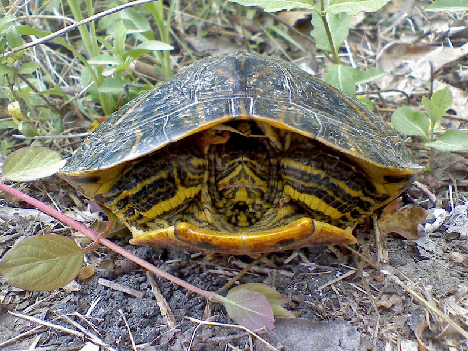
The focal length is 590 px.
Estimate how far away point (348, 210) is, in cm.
25.0
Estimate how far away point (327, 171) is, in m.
0.242
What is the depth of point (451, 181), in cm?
29.6
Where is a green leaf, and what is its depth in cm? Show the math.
Location: (270, 297)
Edge pixels: (244, 284), (294, 316)
Span in the image = √((294 − 244)² + (316 − 284)²) = 59 px
Real span ≈ 2.2 cm
Distance = focal length × real span / span in the image = 590 × 2.2 / 59 = 22.0 cm
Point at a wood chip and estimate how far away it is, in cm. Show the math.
Location: (120, 288)
Edge pixels: (98, 280), (144, 295)
Span in the image = √((144 − 98)² + (295 − 280)²) = 48 px
Real span ≈ 2.0 cm
Distance = focal length × real span / span in the image = 590 × 2.0 / 48 = 24.6 cm
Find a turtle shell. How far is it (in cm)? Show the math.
Location: (242, 102)
Edge pixels: (78, 148), (388, 125)
Span in the image = √((388 − 78)² + (148 − 125)²) = 311 px
Real span ≈ 12.9 cm
Distance = focal length × real span / span in the image = 590 × 12.9 / 311 = 24.5 cm
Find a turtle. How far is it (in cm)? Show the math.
Location: (241, 159)
Edge pixels: (60, 171), (420, 165)
Span in the image = √((420 − 60)² + (171 − 165)²) = 360 px
Real span ≈ 15.1 cm
Distance = focal length × real span / span in the image = 590 × 15.1 / 360 = 24.7 cm
